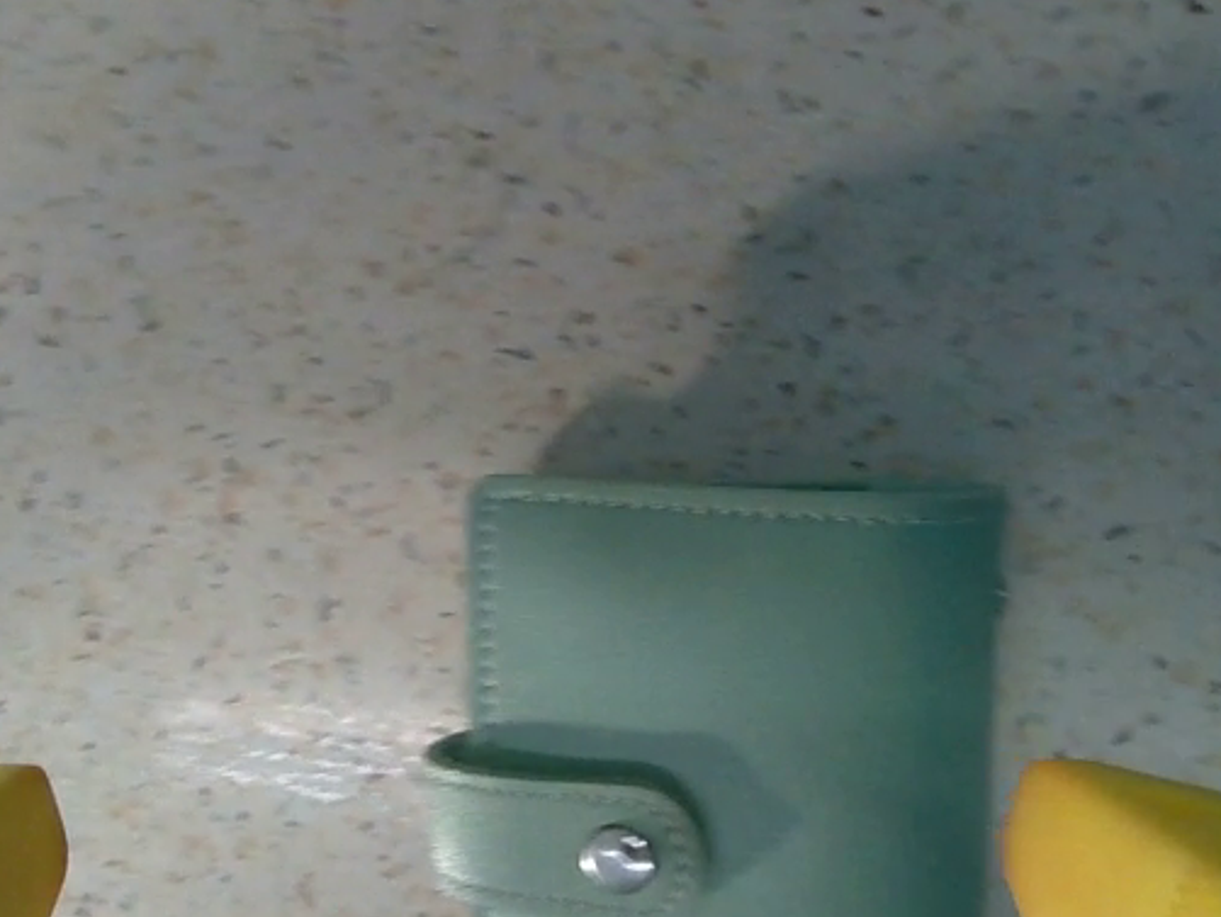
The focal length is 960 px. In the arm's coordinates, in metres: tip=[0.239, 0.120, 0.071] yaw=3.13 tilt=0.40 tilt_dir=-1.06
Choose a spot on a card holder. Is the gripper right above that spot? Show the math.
Card holder: pixel (745, 718)
Where the gripper would land: (593, 670)
Offset right in the image ≈ 0.021 m
Offset up in the image ≈ -0.005 m
Image right, in the arm's axes = (cos(yaw), sin(yaw)) = (cos(3.13), sin(3.13)) = (-1.000, 0.012)
Image up, in the arm's axes = (-sin(yaw), cos(yaw)) = (-0.012, -1.000)
Move = offset right · image right + offset up · image up = 0.021 · (-1.000, 0.012) + (-0.005) · (-0.012, -1.000) = (-0.021, 0.005) m
New position = tip + move = (0.239, 0.120) + (-0.021, 0.005) = (0.218, 0.125) m
Distance to move = √((-0.021)² + 0.005²) = 0.022 m
Lined up (within 0.02 m)? 0.022 ≥ 0.02, so no
